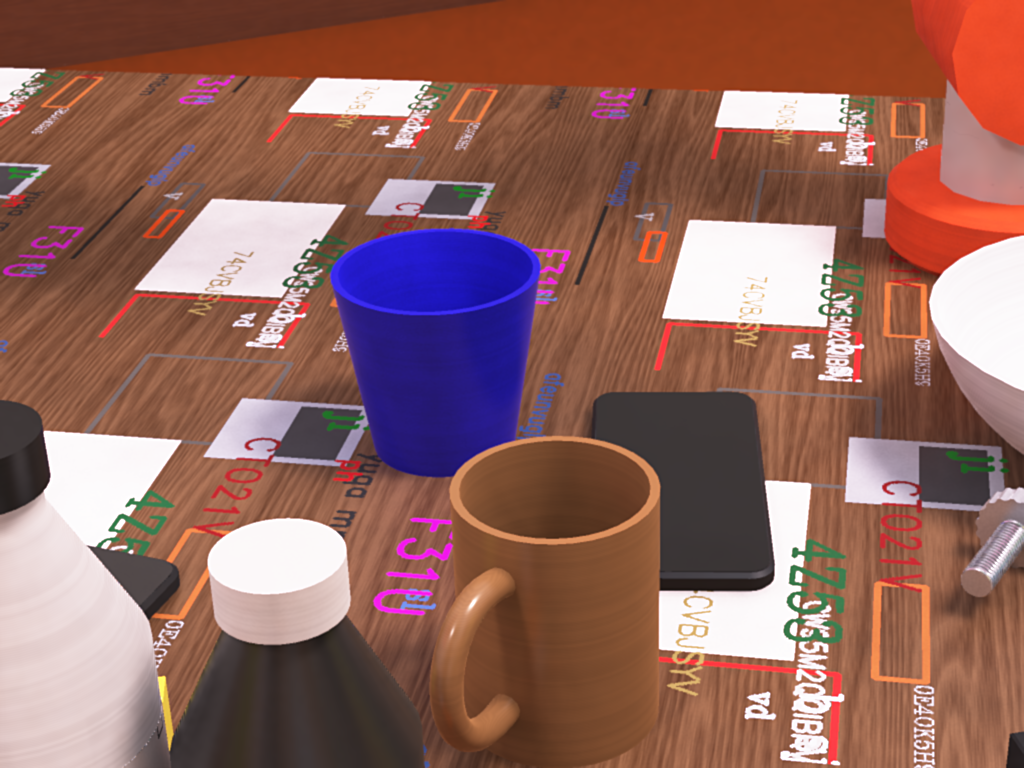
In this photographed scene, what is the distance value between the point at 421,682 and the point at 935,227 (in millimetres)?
394

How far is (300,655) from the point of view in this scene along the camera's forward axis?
40.6cm

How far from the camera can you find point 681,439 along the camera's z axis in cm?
76.5

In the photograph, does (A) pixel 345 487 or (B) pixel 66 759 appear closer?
(B) pixel 66 759

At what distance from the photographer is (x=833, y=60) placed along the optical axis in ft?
12.157

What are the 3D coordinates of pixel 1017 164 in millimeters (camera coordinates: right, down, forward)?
(240, -104, 893)

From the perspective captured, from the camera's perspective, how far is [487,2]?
4133 mm

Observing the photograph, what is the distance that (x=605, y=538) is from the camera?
56.1 centimetres

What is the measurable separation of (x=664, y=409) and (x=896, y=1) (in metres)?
3.449

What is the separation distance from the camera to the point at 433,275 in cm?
79.0

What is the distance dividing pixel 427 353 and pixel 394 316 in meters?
0.020

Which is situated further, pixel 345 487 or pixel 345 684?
pixel 345 487

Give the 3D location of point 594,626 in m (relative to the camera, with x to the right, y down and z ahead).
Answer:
(0.025, 0.074, 0.573)

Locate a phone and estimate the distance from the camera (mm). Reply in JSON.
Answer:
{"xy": [699, 483], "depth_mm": 734}

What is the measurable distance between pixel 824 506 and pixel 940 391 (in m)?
0.112

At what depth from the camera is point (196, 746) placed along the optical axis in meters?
0.416

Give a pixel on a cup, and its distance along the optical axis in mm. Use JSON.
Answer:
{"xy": [439, 359], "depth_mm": 725}

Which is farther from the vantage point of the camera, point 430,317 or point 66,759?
point 430,317

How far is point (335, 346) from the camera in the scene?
0.869 m
